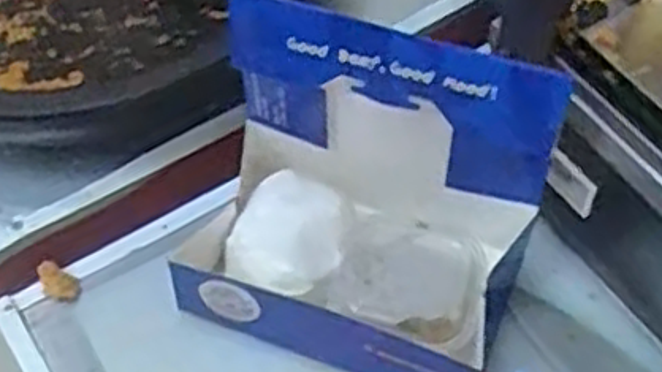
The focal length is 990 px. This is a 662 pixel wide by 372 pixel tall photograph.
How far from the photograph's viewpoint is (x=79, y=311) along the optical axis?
1.905ft

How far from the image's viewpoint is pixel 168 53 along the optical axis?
24.66 inches

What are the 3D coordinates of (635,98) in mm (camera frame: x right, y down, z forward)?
(152, -43, 504)

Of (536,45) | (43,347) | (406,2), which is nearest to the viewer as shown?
(536,45)

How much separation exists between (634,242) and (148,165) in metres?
0.300

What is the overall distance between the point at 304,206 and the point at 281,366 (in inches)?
3.56

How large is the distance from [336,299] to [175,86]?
17.8 centimetres

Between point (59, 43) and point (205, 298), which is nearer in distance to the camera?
point (205, 298)

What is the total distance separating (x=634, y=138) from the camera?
50.8 cm

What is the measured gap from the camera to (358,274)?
54.3 centimetres

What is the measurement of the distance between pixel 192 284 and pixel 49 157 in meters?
0.148

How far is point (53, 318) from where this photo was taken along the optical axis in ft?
1.897

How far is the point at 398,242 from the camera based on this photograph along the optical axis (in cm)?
55.6

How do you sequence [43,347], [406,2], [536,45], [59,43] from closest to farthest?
[536,45]
[43,347]
[59,43]
[406,2]

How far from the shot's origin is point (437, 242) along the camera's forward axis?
54.9 cm

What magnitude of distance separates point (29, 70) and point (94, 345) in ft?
0.595

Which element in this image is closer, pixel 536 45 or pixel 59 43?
pixel 536 45

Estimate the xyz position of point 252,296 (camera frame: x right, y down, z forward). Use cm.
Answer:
(-4.2, 5.9, 52.7)

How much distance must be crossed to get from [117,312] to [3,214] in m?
0.108

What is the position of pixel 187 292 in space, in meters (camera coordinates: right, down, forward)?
(-0.079, 0.059, 0.544)

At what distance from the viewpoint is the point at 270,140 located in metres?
0.573

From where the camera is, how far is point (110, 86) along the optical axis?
0.612 meters

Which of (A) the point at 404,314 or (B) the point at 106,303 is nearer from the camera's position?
(A) the point at 404,314
